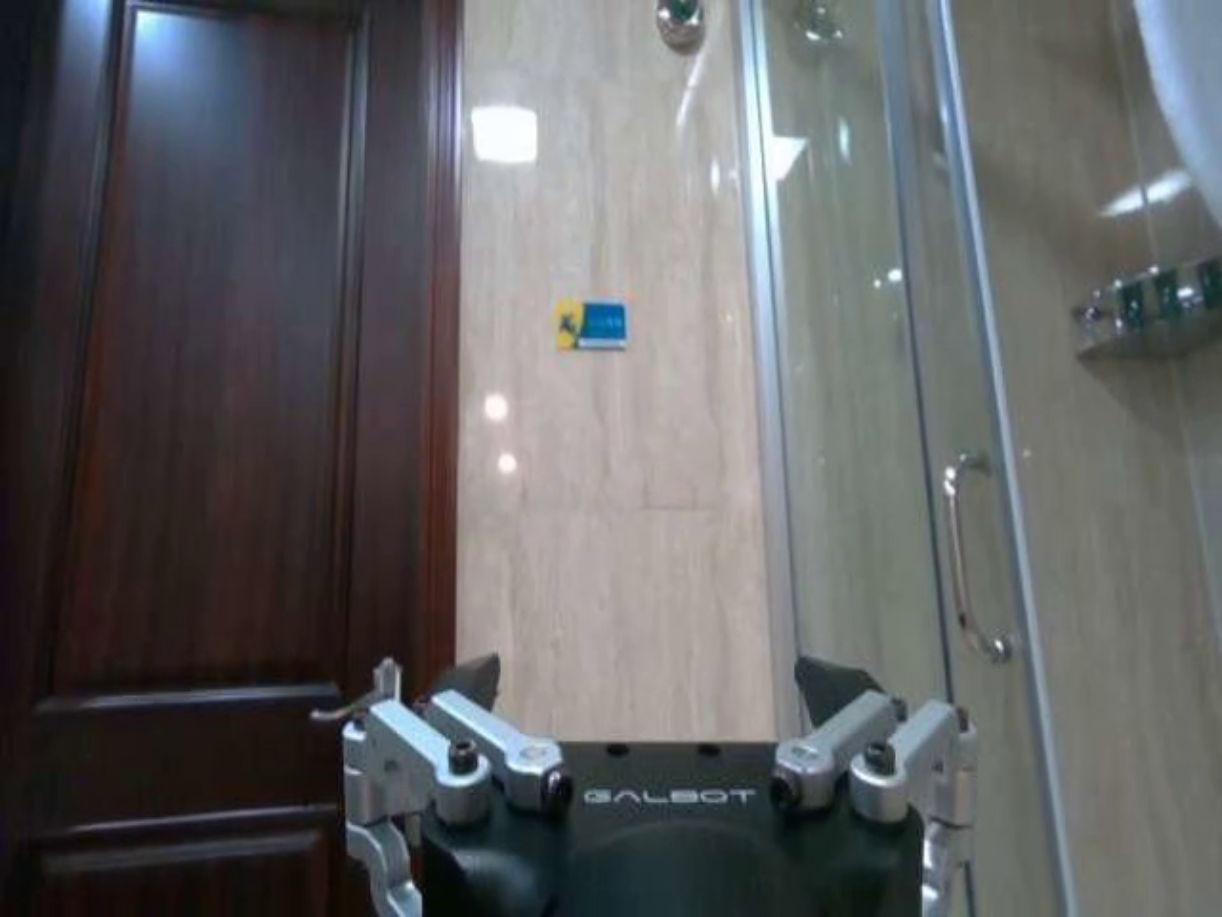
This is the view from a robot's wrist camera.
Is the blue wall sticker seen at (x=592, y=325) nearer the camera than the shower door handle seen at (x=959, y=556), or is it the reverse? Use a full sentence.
Comparing the blue wall sticker seen at (x=592, y=325) with the shower door handle seen at (x=959, y=556), the nearer to the camera is the shower door handle.
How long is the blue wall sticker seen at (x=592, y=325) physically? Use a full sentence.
The length of the blue wall sticker seen at (x=592, y=325) is about 11.5 cm.
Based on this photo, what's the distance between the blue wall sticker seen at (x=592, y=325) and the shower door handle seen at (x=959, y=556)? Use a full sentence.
Taking depth into account, the blue wall sticker seen at (x=592, y=325) and the shower door handle seen at (x=959, y=556) are 62.5 cm apart.
